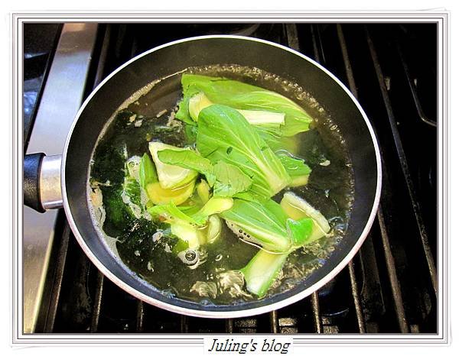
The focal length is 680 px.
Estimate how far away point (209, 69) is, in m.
0.650
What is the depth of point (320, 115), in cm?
62.3
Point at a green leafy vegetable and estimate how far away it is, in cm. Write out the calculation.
Pixel: (242, 100)
Edge pixels: (183, 86), (311, 118)
Size in pixels = sqrt((311 - 183)**2 + (118 - 86)**2) = 132 px
True size ~ 12.2 cm
Distance = focal length * true size / size in pixels = 680 * 12.2 / 132 = 62.8 cm
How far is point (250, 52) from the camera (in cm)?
63.4
